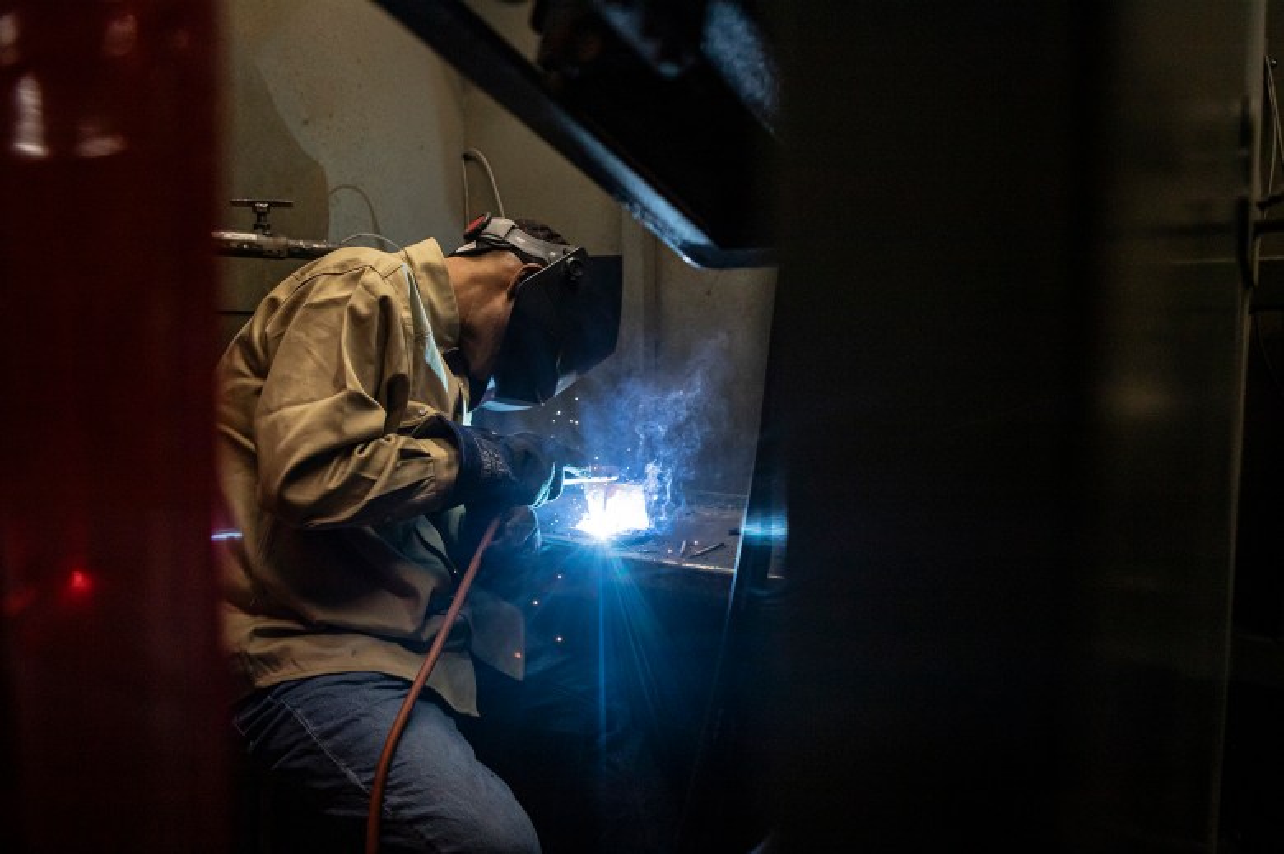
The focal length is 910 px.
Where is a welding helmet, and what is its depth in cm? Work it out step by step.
Pixel: (547, 316)
Edge pixels: (542, 241), (552, 397)
Apparent span = √((552 - 542)² + (397 - 241)²) = 156 px
Actual span ≈ 28.2 cm
Depth = focal length × actual span / apparent span = 910 × 28.2 / 156 = 164.5 cm
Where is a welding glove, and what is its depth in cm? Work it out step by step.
Pixel: (507, 468)
Edge pixels: (460, 464), (562, 474)
Apparent span = √((562 - 460)² + (474 - 464)²) = 102 px
Actual span ≈ 16.3 cm
Depth = focal length × actual span / apparent span = 910 × 16.3 / 102 = 145.4 cm
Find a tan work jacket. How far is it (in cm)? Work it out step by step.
Pixel: (349, 479)
Edge pixels: (339, 252), (359, 670)
Apparent span = √((359 - 339)² + (670 - 252)²) = 418 px
Actual span ≈ 60.0 cm
Depth = focal length × actual span / apparent span = 910 × 60.0 / 418 = 130.6 cm
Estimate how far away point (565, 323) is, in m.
1.648
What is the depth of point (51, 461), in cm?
49.7
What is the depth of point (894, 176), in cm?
58.3
